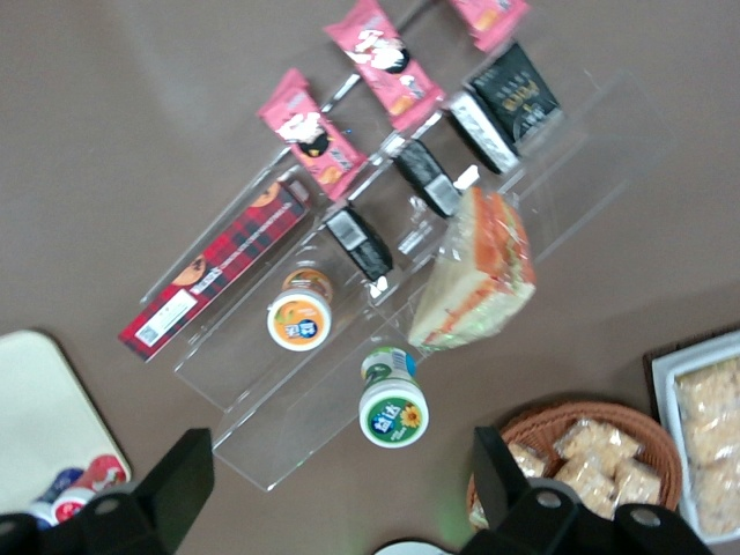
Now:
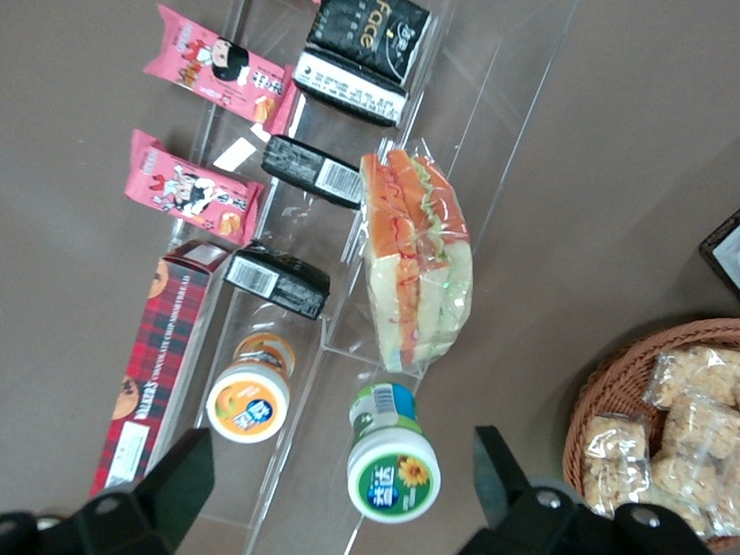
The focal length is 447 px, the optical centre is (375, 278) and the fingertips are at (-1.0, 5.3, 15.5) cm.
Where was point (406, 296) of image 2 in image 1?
[472, 299]
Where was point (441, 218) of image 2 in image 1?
[520, 261]
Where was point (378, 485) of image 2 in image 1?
[384, 415]
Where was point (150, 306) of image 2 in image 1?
[248, 213]
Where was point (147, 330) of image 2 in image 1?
[237, 229]
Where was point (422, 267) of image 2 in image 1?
[498, 288]
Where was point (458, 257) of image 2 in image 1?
[523, 292]
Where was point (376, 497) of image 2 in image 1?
[377, 423]
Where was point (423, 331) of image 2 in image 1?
[459, 326]
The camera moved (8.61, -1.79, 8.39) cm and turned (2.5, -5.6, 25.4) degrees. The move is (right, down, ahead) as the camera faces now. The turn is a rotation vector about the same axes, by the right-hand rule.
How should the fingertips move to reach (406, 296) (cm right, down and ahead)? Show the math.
Same point in image 1: (472, 299)
Lens distortion: small
Without the rotation = (472, 299) rotated by (-2.5, 5.6, -25.4) degrees = (522, 264)
Parallax in x = 522 − 406 = 116 px
Pixels from centre = 522 − 375 = 147 px
Depth = (focal length × move right − pixels from centre × move ahead) ÷ parallax = (447 × 8.61 − 147 × 8.39) ÷ 116 = (3848.67 − 1233.33) ÷ 116 = 2615.34 ÷ 116 = 22.5 cm
Right of the camera = (x − centre x) × depth ÷ focal length = (406 − 375) × 22.5 ÷ 447 = 1.6 cm
Down from the camera = (y − centre y) × depth ÷ focal length = (296 − 278) × 22.5 ÷ 447 = 0.9 cm
From the fingertips = (right, down, depth) − fingertips = (1.6, 0.9, 22.5) − (-1.0, 5.3, 15.5) = (2.6, -4.4, 7.0) cm
Between the fingers? no
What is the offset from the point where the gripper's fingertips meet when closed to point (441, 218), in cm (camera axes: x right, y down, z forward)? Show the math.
Same point in image 1: (520, 261)
Lens distortion: small
Without the rotation = (520, 261) rotated by (-2.5, 5.6, -25.4) degrees = (550, 207)
Parallax in x = 550 − 441 = 109 px
Pixels from centre = 550 − 375 = 175 px
Depth = (focal length × move right − pixels from centre × move ahead) ÷ parallax = (447 × 8.61 − 175 × 8.39) ÷ 109 = (3848.67 − 1468.25) ÷ 109 = 2380.42 ÷ 109 = 21.8 cm
Right of the camera = (x − centre x) × depth ÷ focal length = (441 − 375) × 21.8 ÷ 447 = 3.2 cm
Down from the camera = (y − centre y) × depth ÷ focal length = (218 − 278) × 21.8 ÷ 447 = -2.9 cm
From the fingertips = (right, down, depth) − fingertips = (3.2, -2.9, 21.8) − (-1.0, 5.3, 15.5) = (4.2, -8.2, 6.3) cm
Between the fingers? no
